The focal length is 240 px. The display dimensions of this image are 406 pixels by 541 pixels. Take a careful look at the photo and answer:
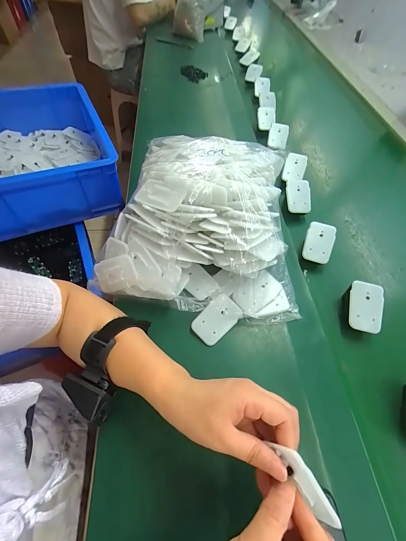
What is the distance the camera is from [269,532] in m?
0.170

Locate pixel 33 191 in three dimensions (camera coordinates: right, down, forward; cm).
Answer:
(-32.8, -15.2, 46.8)

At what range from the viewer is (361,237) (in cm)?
44.6

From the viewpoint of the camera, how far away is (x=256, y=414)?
0.206 metres

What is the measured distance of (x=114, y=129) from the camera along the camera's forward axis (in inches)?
57.93

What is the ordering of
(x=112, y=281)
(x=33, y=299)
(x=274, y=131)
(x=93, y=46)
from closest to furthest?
(x=33, y=299)
(x=112, y=281)
(x=274, y=131)
(x=93, y=46)

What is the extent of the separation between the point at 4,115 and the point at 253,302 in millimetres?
741

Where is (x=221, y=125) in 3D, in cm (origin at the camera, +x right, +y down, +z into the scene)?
(6.3, -48.6, 81.2)

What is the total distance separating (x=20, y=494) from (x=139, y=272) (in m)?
0.228

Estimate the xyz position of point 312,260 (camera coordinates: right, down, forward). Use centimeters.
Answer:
(17.9, -1.6, 39.5)

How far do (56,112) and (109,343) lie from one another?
2.127 ft

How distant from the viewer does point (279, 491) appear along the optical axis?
0.191 meters

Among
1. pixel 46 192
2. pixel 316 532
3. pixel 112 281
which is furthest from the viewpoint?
pixel 46 192

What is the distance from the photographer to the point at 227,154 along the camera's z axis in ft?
1.265

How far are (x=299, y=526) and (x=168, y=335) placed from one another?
0.736ft

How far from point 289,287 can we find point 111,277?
0.821 feet

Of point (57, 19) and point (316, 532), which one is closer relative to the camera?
point (316, 532)

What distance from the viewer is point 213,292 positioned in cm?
35.8

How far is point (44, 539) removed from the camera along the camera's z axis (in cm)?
24.1

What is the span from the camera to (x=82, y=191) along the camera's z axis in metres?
0.524

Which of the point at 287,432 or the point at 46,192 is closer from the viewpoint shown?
the point at 287,432

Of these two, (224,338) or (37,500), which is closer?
(37,500)

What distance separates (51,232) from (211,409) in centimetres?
61.3
